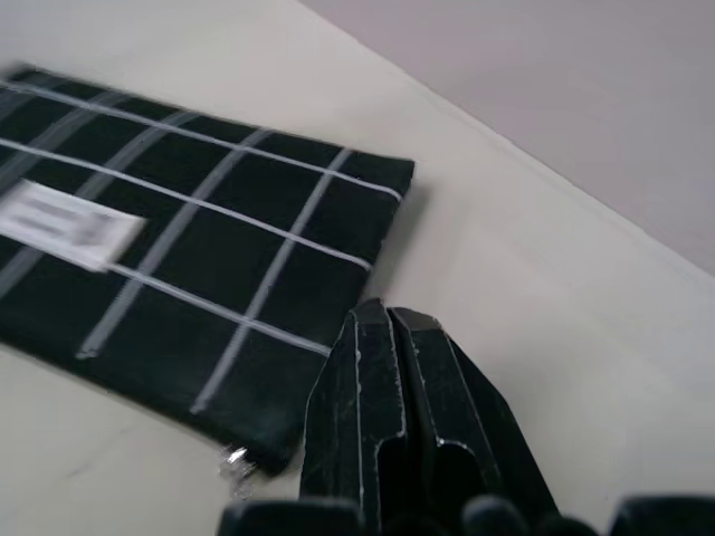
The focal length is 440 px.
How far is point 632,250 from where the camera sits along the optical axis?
0.194m

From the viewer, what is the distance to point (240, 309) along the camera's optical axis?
5.77 inches

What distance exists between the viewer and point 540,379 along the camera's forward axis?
15.5 cm

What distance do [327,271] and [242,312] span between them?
3.3 centimetres

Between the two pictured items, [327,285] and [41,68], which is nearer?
[327,285]

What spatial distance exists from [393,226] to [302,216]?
4.2 centimetres

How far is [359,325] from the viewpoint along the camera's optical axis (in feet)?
0.255

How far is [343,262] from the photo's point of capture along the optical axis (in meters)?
0.161

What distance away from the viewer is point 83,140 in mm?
190

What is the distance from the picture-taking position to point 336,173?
189mm

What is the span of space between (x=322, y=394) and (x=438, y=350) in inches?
0.79

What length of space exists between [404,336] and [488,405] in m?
0.018

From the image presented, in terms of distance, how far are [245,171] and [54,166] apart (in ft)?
0.257

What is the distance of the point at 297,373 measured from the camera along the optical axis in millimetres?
135

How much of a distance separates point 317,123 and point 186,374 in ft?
0.482

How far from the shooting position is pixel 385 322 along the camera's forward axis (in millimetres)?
79

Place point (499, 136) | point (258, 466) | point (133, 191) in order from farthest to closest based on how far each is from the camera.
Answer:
1. point (499, 136)
2. point (133, 191)
3. point (258, 466)

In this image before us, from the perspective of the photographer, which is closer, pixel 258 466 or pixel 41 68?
pixel 258 466

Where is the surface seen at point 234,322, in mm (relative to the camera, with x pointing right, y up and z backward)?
(-39, -18, -144)

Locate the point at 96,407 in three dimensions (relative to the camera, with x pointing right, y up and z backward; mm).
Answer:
(-84, -46, -143)

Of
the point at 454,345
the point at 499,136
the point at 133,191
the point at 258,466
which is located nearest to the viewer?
the point at 454,345

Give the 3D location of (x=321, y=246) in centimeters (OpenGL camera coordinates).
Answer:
(-1.1, 0.8, -16.4)

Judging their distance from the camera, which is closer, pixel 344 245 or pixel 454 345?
pixel 454 345
